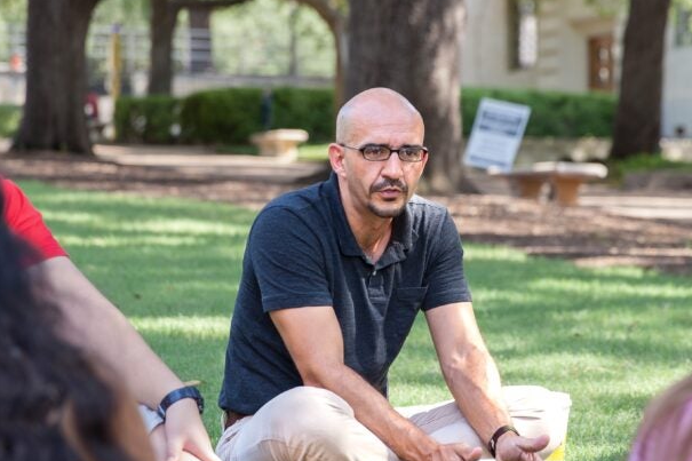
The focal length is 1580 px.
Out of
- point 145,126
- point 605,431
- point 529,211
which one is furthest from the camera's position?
point 145,126

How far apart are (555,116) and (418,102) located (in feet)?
62.9

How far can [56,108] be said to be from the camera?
77.8 ft

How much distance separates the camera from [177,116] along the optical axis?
1435 inches

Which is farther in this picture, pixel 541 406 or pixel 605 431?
pixel 605 431

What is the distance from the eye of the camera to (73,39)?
941 inches

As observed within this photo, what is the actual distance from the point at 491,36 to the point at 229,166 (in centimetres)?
2162

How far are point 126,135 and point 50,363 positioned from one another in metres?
35.5

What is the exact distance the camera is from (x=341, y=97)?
85.6 feet

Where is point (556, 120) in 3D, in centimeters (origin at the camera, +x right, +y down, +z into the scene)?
(467, -244, 3509)

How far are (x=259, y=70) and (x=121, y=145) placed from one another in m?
24.8

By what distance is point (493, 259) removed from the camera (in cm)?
1287

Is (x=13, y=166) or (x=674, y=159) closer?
(x=13, y=166)

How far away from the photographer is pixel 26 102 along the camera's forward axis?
2390 centimetres

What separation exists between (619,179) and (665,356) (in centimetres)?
1558

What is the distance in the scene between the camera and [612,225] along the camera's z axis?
1606 centimetres

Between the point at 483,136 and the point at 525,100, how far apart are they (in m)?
15.4

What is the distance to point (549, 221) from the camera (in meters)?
15.9

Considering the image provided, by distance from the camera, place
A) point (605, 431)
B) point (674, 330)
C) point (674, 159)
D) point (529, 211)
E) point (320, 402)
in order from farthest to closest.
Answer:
point (674, 159) → point (529, 211) → point (674, 330) → point (605, 431) → point (320, 402)

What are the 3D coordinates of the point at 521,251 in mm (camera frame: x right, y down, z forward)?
(1494, 175, 13471)

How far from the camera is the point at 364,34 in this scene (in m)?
16.3

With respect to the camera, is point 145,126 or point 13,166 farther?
point 145,126

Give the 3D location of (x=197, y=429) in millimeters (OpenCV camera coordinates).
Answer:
(-377, 504, 4004)
